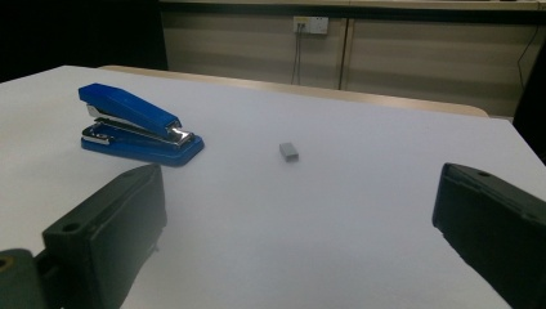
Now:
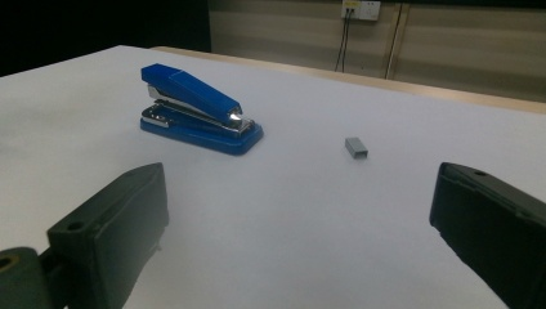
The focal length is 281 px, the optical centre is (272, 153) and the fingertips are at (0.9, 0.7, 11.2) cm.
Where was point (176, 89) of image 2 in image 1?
[115, 107]
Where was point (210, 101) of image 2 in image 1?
[149, 116]
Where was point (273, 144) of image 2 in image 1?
[213, 154]
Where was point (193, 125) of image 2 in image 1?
[134, 141]
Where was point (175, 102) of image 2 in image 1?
[116, 120]
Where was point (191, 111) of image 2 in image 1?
[132, 128]
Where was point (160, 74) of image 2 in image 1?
[99, 93]
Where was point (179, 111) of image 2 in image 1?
[120, 128]
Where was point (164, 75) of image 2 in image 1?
[102, 94]
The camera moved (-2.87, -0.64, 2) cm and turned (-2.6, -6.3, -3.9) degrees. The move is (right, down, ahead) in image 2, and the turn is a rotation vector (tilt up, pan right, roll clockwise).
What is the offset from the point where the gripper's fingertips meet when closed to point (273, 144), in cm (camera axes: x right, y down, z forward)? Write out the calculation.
Match in image 1: (213, 154)
Lens distortion: small
Without the rotation = (213, 154) rotated by (2.6, 6.3, 3.9) degrees = (245, 138)
Disparity in x = 245 - 273 = -28 px
Pixels from centre = 245 - 272 = -27 px
Depth = (focal length * move right - pixels from centre * move ahead) / disparity = (281 * (-2.87) - (-27) * 2) / (-28) = (-806.47 - (-54)) / (-28) = -752.47 / (-28) = 26.9 cm
Right of the camera = (x - centre x) * depth / focal length = (273 - 272) * 26.9 / 281 = 0.1 cm
Down from the camera = (y - centre y) * depth / focal length = (144 - 153) * 26.9 / 281 = -0.9 cm
From the fingertips = (right, down, depth) - fingertips = (0.1, -0.9, 26.9) - (0.9, 0.7, 11.2) = (-0.8, -1.6, 15.7) cm
Between the fingers? no
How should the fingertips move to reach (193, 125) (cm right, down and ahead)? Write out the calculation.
Match in image 1: (134, 141)
Lens distortion: small
Without the rotation = (134, 141) rotated by (2.6, 6.3, 3.9) degrees = (172, 121)
Disparity in x = 172 - 193 = -21 px
Pixels from centre = 172 - 272 = -100 px
Depth = (focal length * move right - pixels from centre * move ahead) / disparity = (281 * (-2.87) - (-100) * 2) / (-21) = (-806.47 - (-200)) / (-21) = -606.47 / (-21) = 28.9 cm
Right of the camera = (x - centre x) * depth / focal length = (193 - 272) * 28.9 / 281 = -8.1 cm
Down from the camera = (y - centre y) * depth / focal length = (125 - 153) * 28.9 / 281 = -2.9 cm
From the fingertips = (right, down, depth) - fingertips = (-8.1, -2.9, 28.9) - (0.9, 0.7, 11.2) = (-9.0, -3.6, 17.7) cm
Between the fingers? no
